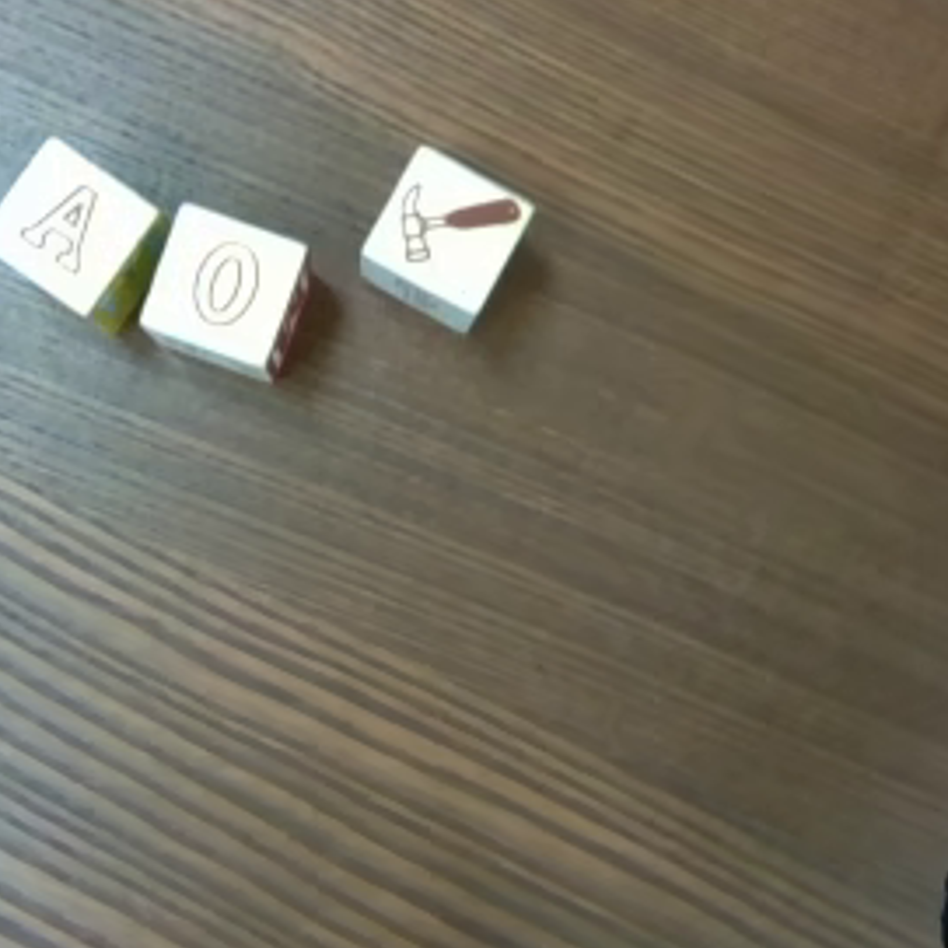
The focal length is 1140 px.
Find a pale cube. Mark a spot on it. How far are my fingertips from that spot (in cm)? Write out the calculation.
Where the fingertips would meet: pixel (420, 891), depth ≈ 9.5 cm
Pale cube: pixel (456, 218), depth ≈ 25.8 cm
Forward = object depth - fingertip depth = 25.8 - 9.5 = 16.3 cm
Right of the fingertips ≈ 0.6 cm
Down from the fingertips ≈ -9.5 cm
Straight-line distance = √(forward² + right² + down²) = √(16.3² + 0.6² + (-9.5)²) = 18.9 cm
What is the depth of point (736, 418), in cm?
29.2
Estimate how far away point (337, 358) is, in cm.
28.7
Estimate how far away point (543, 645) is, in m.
0.288
